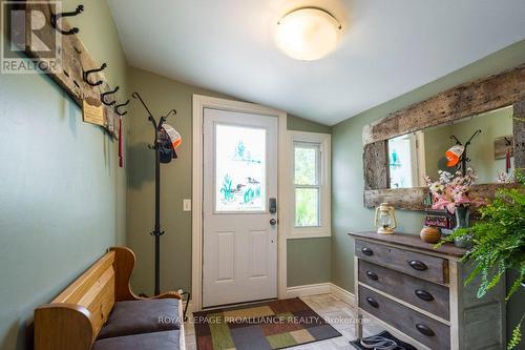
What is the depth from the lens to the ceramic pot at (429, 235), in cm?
172.0
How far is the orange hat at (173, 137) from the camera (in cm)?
233.8
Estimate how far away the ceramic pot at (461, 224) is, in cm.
163.5
